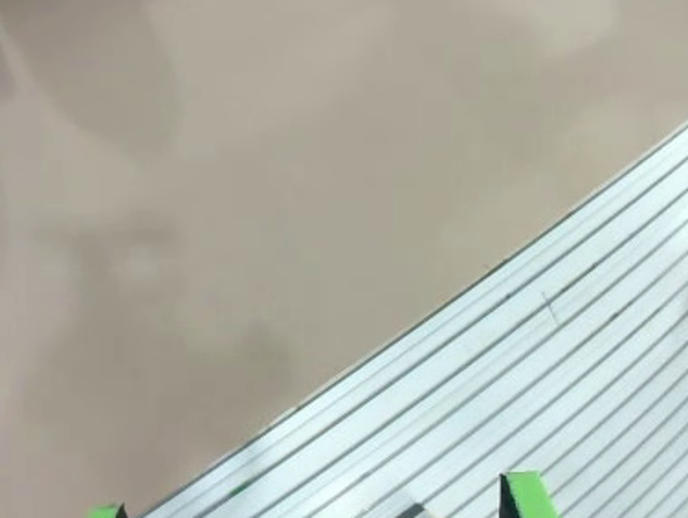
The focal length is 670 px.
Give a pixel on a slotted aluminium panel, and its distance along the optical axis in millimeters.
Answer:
(580, 364), 653 millimeters

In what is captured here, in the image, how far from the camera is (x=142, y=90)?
15.35 inches

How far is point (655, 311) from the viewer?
683 mm

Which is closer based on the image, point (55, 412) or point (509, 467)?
point (55, 412)

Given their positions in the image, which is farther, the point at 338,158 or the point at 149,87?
the point at 338,158

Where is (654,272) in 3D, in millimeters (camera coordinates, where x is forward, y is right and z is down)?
(680, 341, 10)

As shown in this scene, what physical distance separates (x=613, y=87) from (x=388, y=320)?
0.266 meters

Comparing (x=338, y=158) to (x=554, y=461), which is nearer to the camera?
(x=338, y=158)

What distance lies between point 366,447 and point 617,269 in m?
0.323

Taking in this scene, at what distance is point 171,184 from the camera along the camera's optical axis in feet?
1.301

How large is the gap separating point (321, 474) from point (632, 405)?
356mm

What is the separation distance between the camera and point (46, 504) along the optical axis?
1.227ft

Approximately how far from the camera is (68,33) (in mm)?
375

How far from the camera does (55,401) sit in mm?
377

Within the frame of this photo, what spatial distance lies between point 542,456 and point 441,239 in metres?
0.319

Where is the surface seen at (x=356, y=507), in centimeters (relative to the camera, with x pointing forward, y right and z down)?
(58.4, 1.3, 22.8)

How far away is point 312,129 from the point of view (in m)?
0.422

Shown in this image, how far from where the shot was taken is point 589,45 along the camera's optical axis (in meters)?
0.489
